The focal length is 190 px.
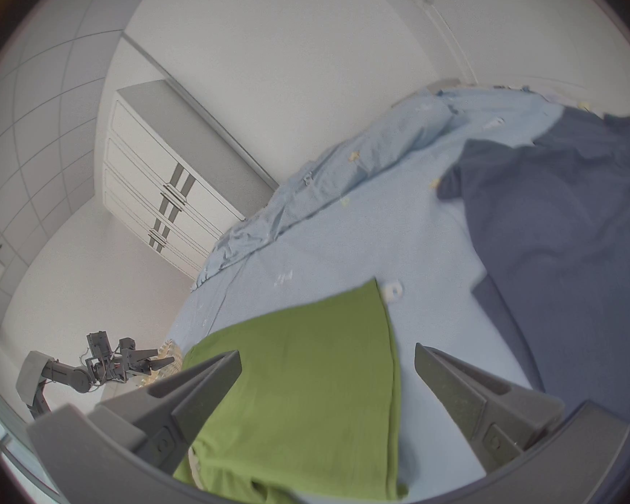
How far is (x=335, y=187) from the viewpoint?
477 mm

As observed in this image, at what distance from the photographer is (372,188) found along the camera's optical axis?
1.259 feet

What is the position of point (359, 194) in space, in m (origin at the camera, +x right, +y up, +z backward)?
(0.100, 0.132, -0.411)

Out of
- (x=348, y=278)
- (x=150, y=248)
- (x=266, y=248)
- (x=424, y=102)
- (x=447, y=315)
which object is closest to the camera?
(x=447, y=315)

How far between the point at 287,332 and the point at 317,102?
148.3 centimetres

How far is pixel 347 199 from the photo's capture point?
0.43m

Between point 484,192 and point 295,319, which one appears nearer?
point 484,192

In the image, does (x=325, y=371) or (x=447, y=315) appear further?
(x=325, y=371)

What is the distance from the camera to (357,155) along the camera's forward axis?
17.56 inches

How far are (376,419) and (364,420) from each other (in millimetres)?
11

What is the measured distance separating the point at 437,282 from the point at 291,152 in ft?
5.17

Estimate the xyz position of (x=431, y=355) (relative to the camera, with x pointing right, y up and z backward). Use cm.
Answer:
(5.2, -4.6, -6.8)

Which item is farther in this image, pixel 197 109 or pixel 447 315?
pixel 197 109

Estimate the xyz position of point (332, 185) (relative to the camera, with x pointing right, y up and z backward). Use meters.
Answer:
(0.046, 0.177, -0.482)

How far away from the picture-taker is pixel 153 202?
4.514 feet

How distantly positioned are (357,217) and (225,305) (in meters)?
0.45

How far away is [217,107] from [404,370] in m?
1.93

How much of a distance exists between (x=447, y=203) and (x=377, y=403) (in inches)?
9.92

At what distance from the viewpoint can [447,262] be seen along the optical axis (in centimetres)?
17.1

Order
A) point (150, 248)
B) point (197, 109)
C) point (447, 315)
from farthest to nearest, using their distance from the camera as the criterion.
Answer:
point (150, 248) > point (197, 109) > point (447, 315)

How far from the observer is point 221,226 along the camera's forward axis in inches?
57.52

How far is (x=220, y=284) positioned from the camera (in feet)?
2.36

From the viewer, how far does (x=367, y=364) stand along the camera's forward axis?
0.15 m
